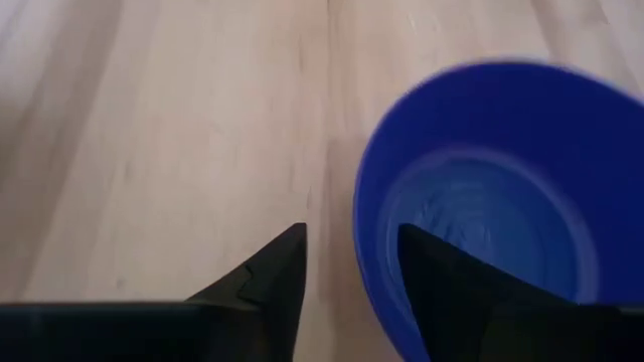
Q: Test item: indicate whether the dark blue bowl at column 499, row 165 is located left or right of the gripper.
A: right
Q: In the wrist camera's image, what's the vertical gap between the dark blue bowl at column 499, row 165 and the gripper's pointing direction? In centimetres, please.
A: 1.4 up
Q: how much further forward from the jaw tips to the dark blue bowl at column 499, row 165
In centimetres, please.
A: 4.3
